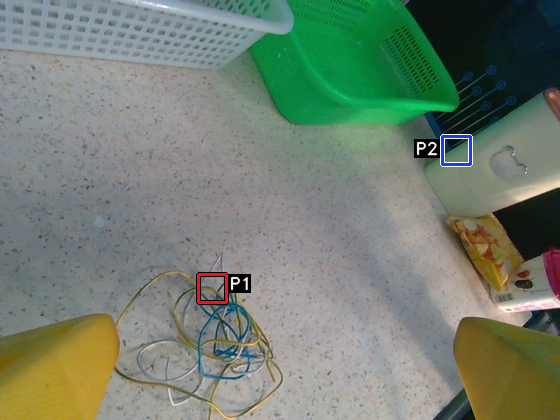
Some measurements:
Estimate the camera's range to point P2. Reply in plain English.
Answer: Maybe 0.560 m.
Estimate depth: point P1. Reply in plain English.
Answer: About 0.296 m.
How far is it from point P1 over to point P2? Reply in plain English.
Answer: Straight line: 0.469 m.
